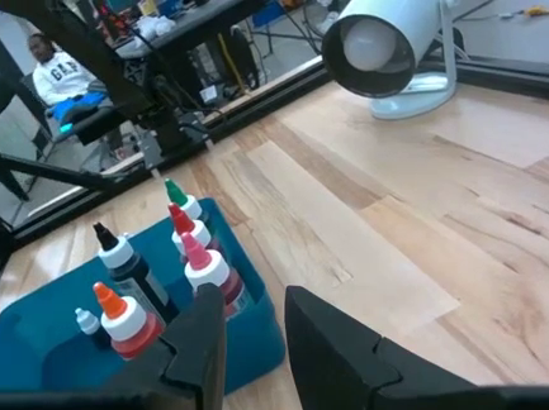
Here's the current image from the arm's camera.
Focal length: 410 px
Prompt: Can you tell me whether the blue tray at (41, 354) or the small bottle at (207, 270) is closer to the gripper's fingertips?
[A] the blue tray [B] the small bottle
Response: [B] the small bottle

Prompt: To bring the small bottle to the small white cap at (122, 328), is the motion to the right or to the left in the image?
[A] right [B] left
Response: [B] left

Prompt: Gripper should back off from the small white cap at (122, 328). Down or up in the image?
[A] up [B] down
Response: [A] up

